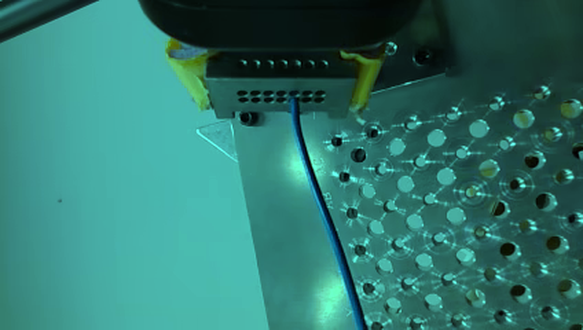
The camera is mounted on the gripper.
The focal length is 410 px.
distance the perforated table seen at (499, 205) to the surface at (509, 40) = 0.080m
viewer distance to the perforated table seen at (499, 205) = 0.200m
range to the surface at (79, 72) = 0.349m
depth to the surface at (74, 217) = 0.353m
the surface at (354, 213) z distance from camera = 0.223m
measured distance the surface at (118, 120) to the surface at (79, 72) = 0.059m
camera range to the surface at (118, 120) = 0.334m
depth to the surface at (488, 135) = 0.202m
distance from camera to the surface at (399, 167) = 0.216m
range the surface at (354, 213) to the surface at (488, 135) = 0.077m
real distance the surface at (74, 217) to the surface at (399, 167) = 0.280m
